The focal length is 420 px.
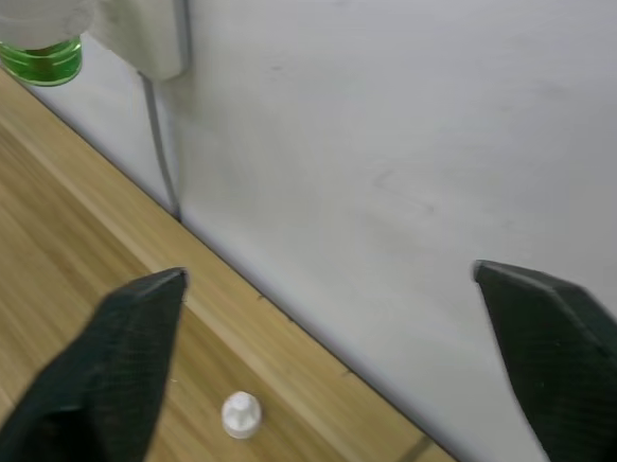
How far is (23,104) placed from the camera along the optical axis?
48.9 cm

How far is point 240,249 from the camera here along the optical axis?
0.405 meters

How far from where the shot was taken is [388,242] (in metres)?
0.273

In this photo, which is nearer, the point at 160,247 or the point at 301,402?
the point at 301,402

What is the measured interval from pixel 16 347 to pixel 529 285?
0.353 meters

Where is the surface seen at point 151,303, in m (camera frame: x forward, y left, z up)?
(0.077, 0.030, -0.014)

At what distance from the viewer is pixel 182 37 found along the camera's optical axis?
10.47 inches

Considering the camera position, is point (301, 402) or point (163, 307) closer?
point (163, 307)

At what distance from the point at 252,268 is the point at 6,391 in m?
0.212

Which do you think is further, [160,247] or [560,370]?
[160,247]

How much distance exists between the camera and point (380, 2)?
19.4cm

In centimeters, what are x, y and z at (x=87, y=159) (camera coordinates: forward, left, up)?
(44.1, 24.1, 7.7)

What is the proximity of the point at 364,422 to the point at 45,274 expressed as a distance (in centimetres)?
29.0

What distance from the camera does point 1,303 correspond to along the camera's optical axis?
322 millimetres

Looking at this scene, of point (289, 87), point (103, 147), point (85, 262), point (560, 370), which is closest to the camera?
point (560, 370)

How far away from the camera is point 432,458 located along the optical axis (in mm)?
295

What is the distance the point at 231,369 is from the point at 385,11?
261 millimetres

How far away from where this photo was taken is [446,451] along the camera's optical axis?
0.324 metres

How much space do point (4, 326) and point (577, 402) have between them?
1.229 ft

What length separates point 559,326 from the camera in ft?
0.235

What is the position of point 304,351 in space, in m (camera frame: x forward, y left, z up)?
(0.334, 0.003, -0.099)

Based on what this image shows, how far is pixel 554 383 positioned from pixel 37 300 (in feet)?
1.217

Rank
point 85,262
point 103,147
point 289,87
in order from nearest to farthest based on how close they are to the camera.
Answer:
point 289,87, point 85,262, point 103,147
